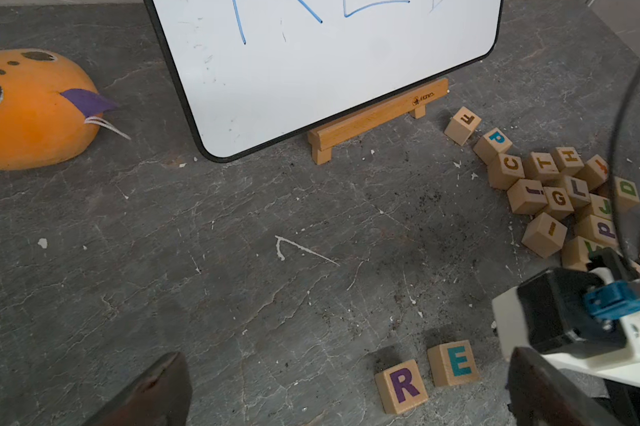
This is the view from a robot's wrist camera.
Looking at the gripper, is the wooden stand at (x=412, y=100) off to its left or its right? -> right
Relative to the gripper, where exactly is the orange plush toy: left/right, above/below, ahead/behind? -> 0.27 m to the left, 0.01 m up, 0.20 m forward
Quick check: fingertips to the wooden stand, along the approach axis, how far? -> 0.34 m
